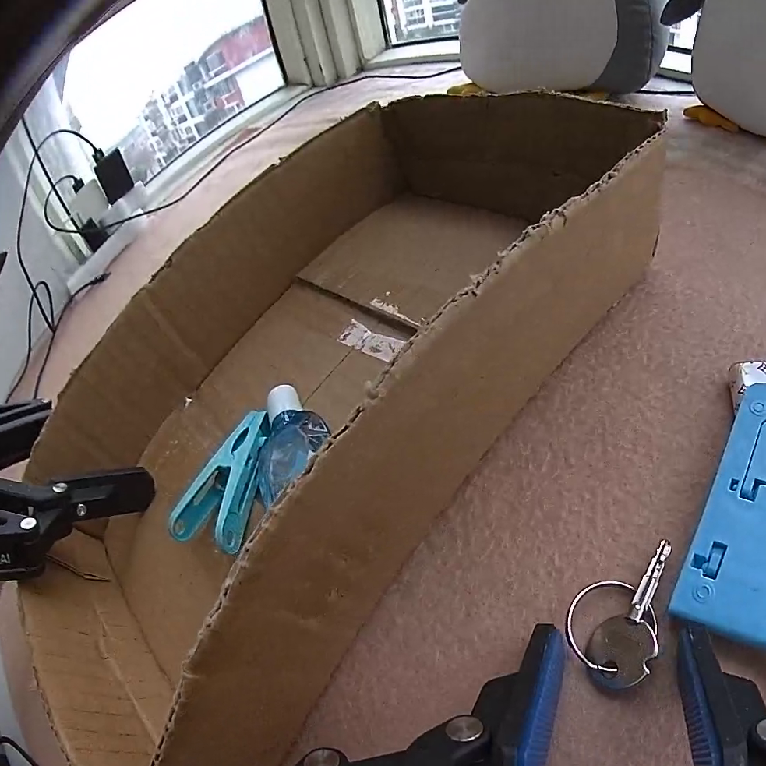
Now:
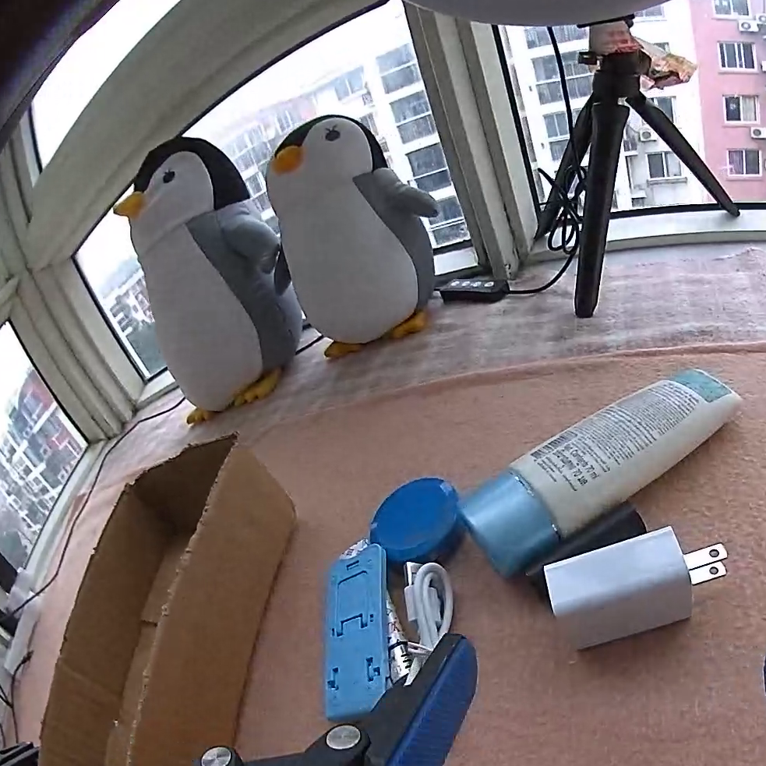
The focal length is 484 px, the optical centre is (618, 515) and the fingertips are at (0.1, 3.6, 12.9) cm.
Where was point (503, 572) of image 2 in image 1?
out of view
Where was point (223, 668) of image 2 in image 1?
[478, 419]
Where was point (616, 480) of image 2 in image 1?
out of view
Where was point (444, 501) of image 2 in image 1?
out of view
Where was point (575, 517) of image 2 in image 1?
out of view
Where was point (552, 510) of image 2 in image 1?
out of view
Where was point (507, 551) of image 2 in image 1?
out of view
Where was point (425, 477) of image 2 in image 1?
out of view
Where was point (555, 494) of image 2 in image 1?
out of view
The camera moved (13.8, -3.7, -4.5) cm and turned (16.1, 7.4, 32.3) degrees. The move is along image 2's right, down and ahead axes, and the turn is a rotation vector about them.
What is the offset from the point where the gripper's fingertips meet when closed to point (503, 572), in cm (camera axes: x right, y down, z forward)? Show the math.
Same point in image 1: out of view, so can't triangulate
Depth ≈ 18.6 cm
Right of the camera = (x - centre x) · depth / focal length = (503 - 618) · 18.6 / 484 = -4.4 cm
Down from the camera = (y - centre y) · depth / focal length = (572 - 515) · 18.6 / 484 = 2.2 cm
Offset = (right, down, depth) - fingertips = (-4.4, 2.2, 18.6) - (0.1, 3.6, 12.9) = (-4.5, -1.4, 5.7) cm
If I closed now, would that point be between the fingertips? no
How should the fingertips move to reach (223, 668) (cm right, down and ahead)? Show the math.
Same point in image 1: (478, 419)
Lens distortion: too large to triangulate
Depth ≈ 16.3 cm
Right of the camera ≈ -18.8 cm
Down from the camera ≈ 7.3 cm
Offset = (right, down, depth) - fingertips = (-18.8, 7.3, 16.3) - (0.1, 3.6, 12.9) = (-18.9, 3.7, 3.4) cm
If I closed now, would that point be between the fingertips? no
